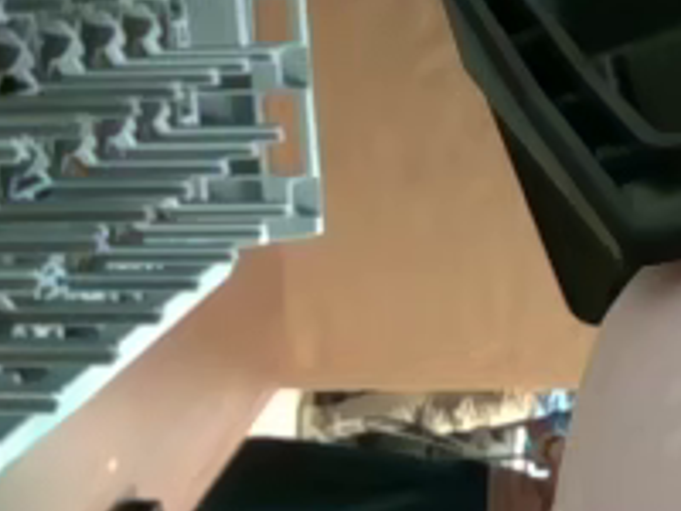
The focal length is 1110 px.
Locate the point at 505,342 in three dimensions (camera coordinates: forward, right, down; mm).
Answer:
(1022, 156, 81)

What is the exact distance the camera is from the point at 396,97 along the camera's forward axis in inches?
39.12

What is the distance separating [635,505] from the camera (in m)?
0.068

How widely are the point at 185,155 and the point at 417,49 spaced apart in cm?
31.1

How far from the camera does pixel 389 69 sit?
0.989 m

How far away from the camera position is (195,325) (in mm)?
873

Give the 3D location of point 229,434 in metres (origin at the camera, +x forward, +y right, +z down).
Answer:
(0.944, -0.087, 0.148)

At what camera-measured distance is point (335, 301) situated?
105.7cm

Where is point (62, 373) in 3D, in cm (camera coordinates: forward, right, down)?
(56.2, -13.0, 5.6)

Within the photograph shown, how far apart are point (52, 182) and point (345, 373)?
0.488m

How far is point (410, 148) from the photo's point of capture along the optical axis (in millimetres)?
1002

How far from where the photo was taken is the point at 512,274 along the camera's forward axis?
100.5 centimetres

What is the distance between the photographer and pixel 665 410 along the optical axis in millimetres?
75

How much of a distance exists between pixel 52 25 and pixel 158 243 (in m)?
0.147

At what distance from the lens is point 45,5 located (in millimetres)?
570

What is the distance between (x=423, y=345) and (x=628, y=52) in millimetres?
906
